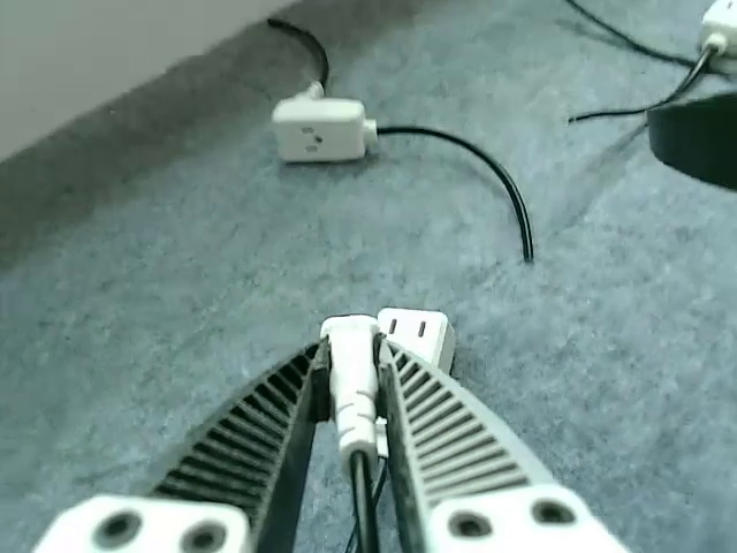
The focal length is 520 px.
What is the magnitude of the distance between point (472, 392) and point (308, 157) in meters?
0.169

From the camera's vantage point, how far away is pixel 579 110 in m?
0.305

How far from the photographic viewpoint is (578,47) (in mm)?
343

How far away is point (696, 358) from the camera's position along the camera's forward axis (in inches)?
8.14

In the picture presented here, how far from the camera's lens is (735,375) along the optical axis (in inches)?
7.90

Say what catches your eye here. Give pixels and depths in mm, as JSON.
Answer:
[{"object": "white socket block", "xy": [417, 332], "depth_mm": 206}, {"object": "white two-prong plug", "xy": [351, 375], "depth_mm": 123}]

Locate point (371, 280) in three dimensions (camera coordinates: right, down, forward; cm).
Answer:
(0.1, 0.1, 25.2)

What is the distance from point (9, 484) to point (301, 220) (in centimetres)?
17.5

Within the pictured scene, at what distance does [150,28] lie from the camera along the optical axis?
0.369m

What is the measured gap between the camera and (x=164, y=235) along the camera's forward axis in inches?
11.40

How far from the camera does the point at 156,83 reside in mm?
390

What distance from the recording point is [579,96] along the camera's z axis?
12.32 inches

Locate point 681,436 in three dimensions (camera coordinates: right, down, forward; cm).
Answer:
(11.4, 5.8, 19.1)

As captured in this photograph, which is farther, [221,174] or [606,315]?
[221,174]

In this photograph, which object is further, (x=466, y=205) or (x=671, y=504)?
(x=466, y=205)

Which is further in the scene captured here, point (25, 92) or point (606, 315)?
point (25, 92)

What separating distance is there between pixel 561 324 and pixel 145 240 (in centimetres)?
22.0

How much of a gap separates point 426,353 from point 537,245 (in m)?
0.089
